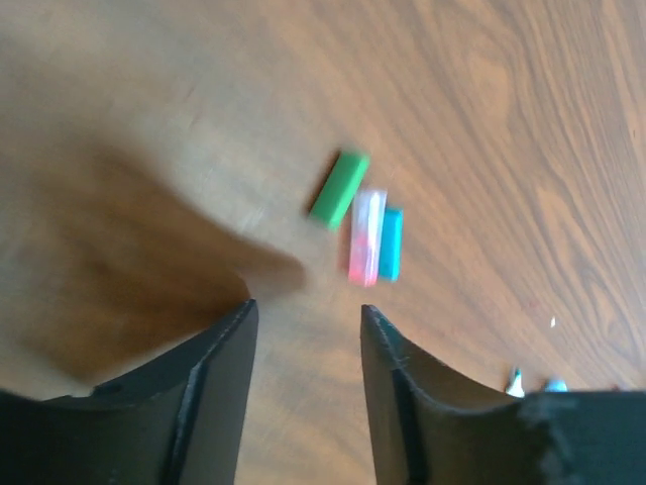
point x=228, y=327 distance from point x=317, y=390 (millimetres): 87
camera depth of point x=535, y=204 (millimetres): 243
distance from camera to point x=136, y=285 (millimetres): 127
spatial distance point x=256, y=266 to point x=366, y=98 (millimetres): 78
